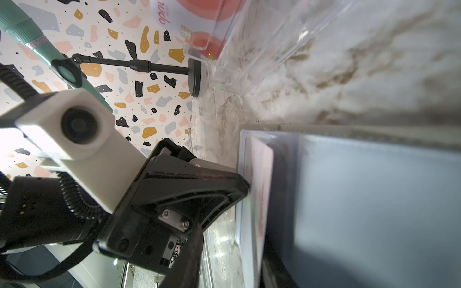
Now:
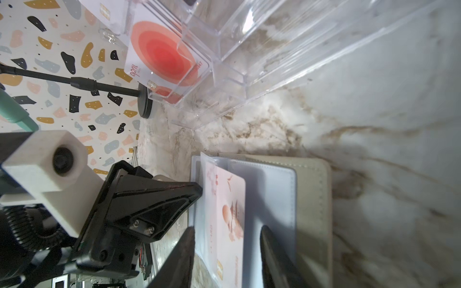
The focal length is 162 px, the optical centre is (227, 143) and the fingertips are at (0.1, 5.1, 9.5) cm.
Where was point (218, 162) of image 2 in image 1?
[276, 141]
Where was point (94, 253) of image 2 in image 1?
[112, 241]
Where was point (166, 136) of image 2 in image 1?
[213, 112]
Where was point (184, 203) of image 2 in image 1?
[222, 201]
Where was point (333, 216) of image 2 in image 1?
out of view
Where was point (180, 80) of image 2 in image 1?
[218, 9]
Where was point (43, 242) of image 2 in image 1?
[89, 210]
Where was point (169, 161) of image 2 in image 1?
[216, 140]
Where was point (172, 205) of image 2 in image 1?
[210, 200]
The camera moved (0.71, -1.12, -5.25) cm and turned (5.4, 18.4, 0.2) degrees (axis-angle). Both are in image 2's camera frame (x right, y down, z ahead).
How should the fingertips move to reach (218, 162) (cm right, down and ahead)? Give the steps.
Same point in image 1: (276, 141)
Lens distortion: small, but non-square pixels can throw off triangulation
Estimated depth: about 13.7 cm
Right of the camera = (x - centre x) * depth / focal length = (218 - 227) * 13.7 / 162 = -0.8 cm
Down from the camera = (y - centre y) * depth / focal length = (162 - 143) * 13.7 / 162 = 1.6 cm
Offset = (right, down, depth) - fingertips = (-0.8, 1.6, 13.7) - (0.1, 5.1, 9.5) = (-0.9, -3.5, 4.2) cm
Is that point where the fingertips would close? no
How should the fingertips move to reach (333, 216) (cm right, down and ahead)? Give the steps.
Same point in image 1: out of view, so can't triangulate
Estimated depth: about 7.8 cm
Right of the camera: about 5.1 cm
Down from the camera: about 3.3 cm
Offset = (right, down, depth) - fingertips = (5.1, 3.3, 7.8) - (0.1, 5.1, 9.5) = (5.0, -1.8, -1.7) cm
Is that point where the fingertips would close? no
